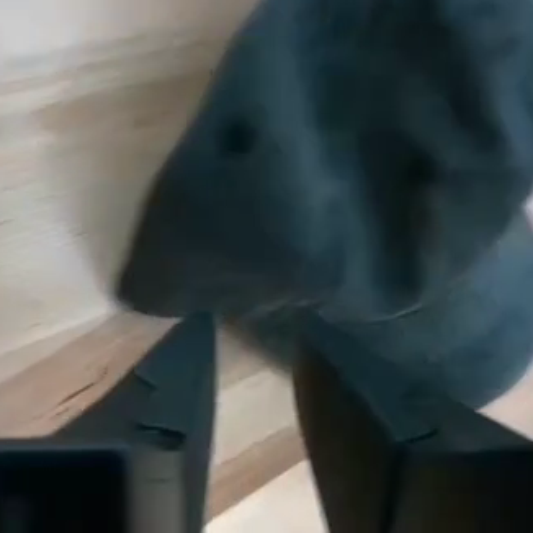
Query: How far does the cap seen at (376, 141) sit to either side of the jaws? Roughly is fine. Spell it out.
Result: right by four centimetres
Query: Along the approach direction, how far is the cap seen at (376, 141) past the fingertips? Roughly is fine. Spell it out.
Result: five centimetres
